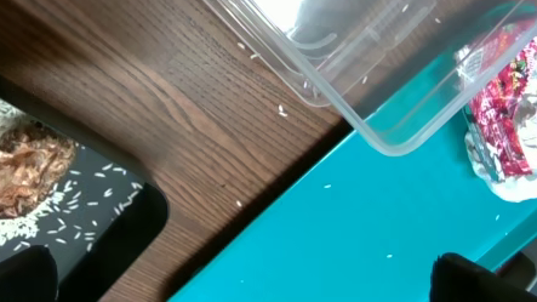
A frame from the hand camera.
Scanning the photo from its left edge to its right, does the centre come after or before the brown chunk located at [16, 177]?

after

Would the brown chunk have to move rightward in the picture to reach its centre?

yes

